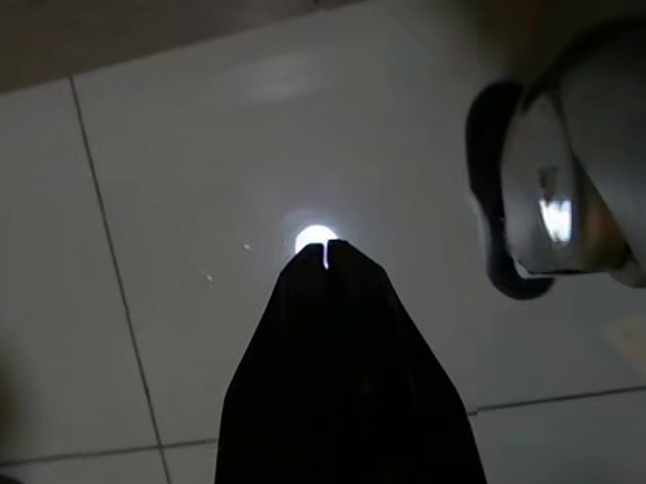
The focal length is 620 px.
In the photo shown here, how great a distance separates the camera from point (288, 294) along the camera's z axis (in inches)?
3.39

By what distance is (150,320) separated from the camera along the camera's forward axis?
659 millimetres

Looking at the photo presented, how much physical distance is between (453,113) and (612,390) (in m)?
0.304

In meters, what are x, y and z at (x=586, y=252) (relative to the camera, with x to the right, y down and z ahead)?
(0.092, 0.003, 0.223)

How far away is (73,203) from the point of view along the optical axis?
64.1cm

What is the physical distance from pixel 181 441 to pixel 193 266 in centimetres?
20.0

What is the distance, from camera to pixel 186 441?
684mm

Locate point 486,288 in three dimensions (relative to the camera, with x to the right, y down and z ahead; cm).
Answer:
(15.4, 4.3, 60.4)

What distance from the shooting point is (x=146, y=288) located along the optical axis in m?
0.651

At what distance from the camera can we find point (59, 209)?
645 mm

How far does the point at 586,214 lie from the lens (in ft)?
0.712

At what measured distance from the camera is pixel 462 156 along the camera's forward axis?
58.3 centimetres

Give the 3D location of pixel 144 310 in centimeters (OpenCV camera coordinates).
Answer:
(-19.2, 7.3, 65.7)

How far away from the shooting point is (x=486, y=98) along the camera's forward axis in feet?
1.856
